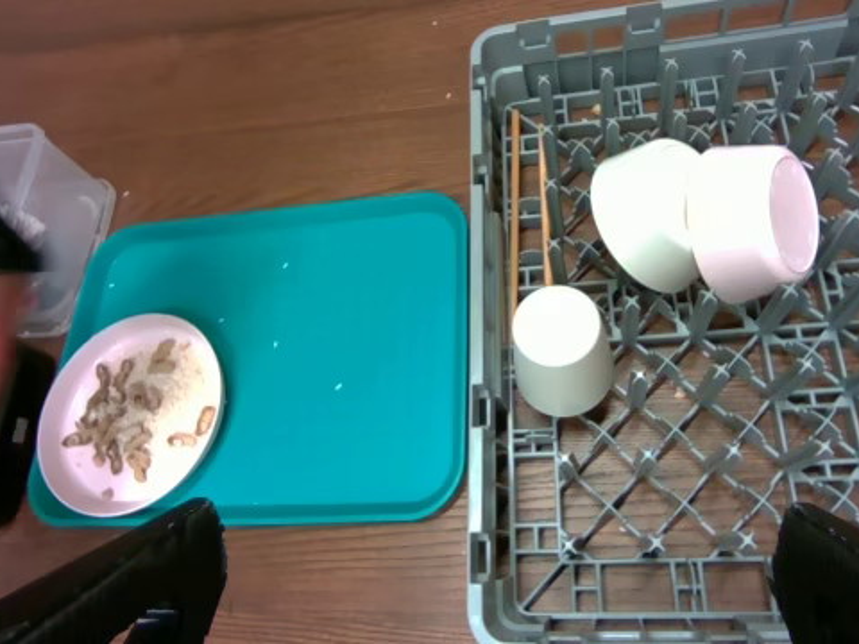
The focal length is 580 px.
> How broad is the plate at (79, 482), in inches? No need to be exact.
7
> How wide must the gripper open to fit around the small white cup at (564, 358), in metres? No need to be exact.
0.06
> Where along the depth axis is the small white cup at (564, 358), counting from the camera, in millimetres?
361
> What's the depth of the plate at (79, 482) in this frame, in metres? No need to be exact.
0.53
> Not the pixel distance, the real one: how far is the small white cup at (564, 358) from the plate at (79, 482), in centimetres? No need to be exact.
47
